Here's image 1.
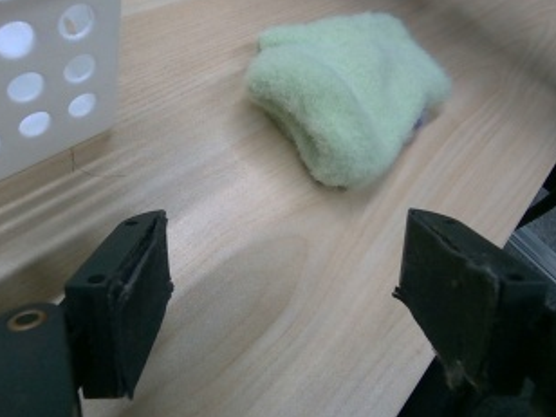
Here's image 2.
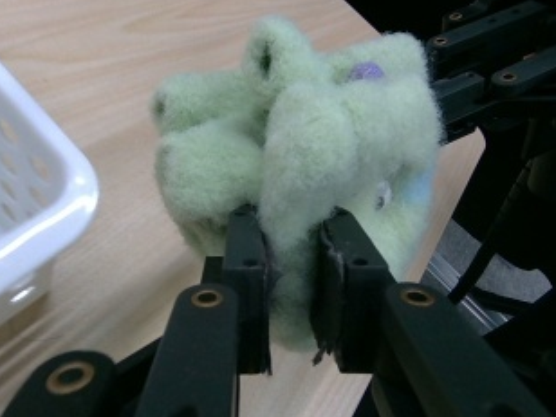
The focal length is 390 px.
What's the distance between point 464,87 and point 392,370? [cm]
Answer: 11.1 centimeters
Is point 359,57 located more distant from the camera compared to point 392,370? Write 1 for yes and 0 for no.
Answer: 1
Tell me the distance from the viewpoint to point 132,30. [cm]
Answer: 25.6 centimeters
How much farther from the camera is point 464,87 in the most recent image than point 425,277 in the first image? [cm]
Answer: 5.0 centimeters
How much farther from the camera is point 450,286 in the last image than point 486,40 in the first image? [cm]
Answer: 97.0 centimeters
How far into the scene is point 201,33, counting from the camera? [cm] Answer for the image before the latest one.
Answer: 18.5 centimeters
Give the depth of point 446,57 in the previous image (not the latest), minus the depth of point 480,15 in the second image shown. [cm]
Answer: 6.7 centimeters
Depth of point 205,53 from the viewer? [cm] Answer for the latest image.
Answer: 27.8 centimeters
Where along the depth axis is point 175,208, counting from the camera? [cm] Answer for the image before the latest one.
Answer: 13.7 centimeters
